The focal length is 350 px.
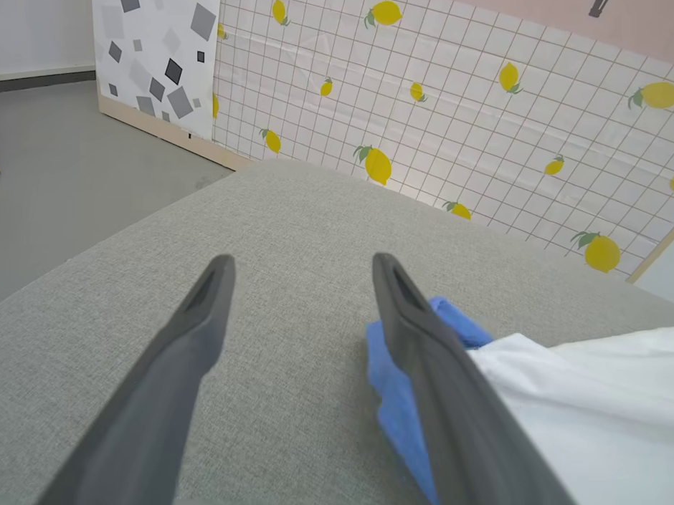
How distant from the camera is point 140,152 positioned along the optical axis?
1096mm

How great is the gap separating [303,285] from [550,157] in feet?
2.646

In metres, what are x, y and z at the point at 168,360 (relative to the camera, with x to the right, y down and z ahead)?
(-0.034, 0.022, 0.067)

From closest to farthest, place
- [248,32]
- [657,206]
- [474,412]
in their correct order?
1. [474,412]
2. [657,206]
3. [248,32]

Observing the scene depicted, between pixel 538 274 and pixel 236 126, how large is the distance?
95.4 cm

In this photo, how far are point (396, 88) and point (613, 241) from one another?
635mm

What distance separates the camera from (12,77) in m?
1.173

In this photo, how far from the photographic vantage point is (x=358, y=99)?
36.17 inches

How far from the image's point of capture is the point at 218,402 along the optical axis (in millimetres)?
195

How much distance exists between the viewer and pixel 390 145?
3.124ft

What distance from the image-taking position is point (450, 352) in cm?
7.5

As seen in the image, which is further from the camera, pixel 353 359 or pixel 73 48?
pixel 73 48

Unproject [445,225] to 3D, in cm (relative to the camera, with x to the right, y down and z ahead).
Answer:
(12.6, -3.2, 43.0)

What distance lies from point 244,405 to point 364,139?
873mm

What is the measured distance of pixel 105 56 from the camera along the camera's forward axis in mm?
1083

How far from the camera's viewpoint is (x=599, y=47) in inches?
28.76

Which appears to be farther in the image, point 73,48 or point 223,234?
point 73,48
